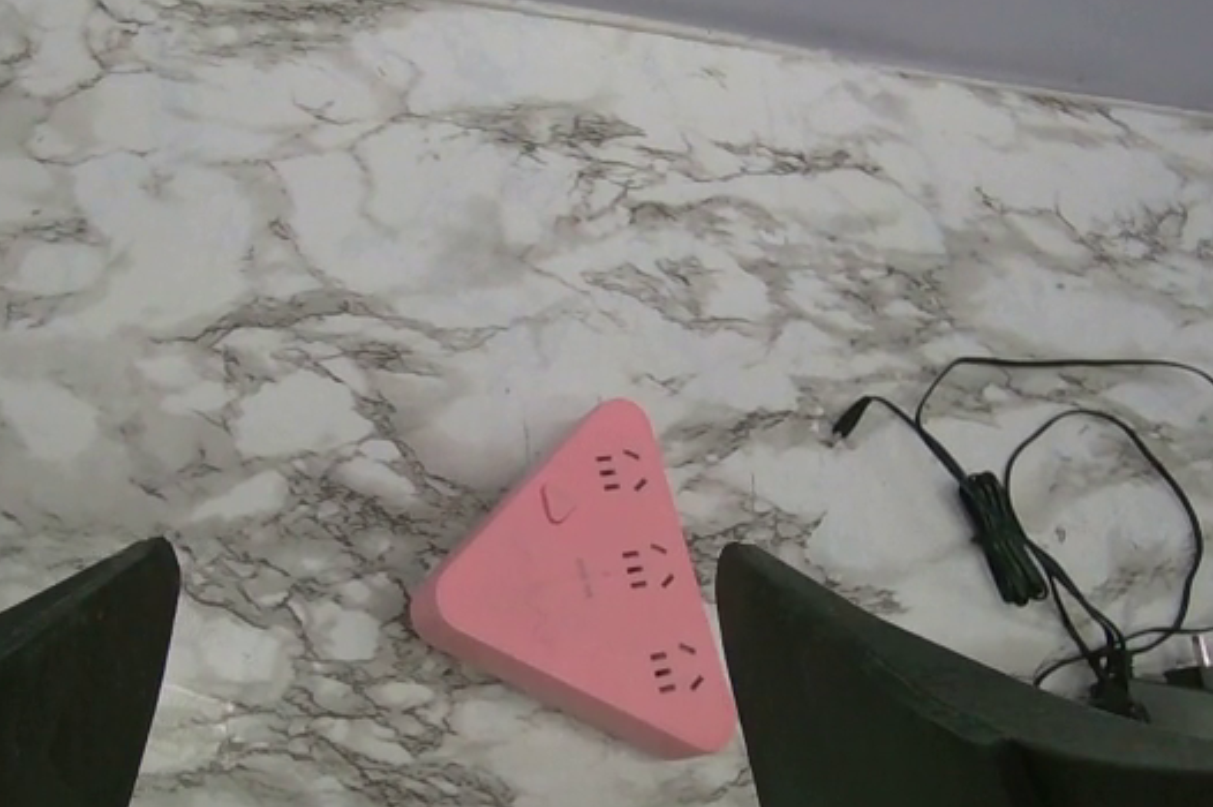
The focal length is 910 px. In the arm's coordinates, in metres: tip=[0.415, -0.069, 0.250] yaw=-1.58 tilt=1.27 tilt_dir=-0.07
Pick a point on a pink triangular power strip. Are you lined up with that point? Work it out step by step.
Pink triangular power strip: at (568, 598)
Spot straight below the gripper: (356, 715)
Offset right in the image ≈ 0.078 m
Offset up in the image ≈ 0.041 m
Image right, in the arm's axes = (cos(yaw), sin(yaw)) = (cos(-1.58), sin(-1.58)) = (-0.009, -1.000)
Image up, in the arm's axes = (-sin(yaw), cos(yaw)) = (1.000, -0.009)
Move = offset right * image right + offset up * image up = 0.078 * (-0.009, -1.000) + 0.041 * (1.000, -0.009) = (0.040, -0.078) m
Goal = tip + move = (0.415, -0.069) + (0.040, -0.078) = (0.455, -0.147) m
Distance to move = sqrt(0.040^2 + (-0.078)^2) = 0.088 m
Lined up (within 0.02 m)? 0.088 >= 0.02, so no
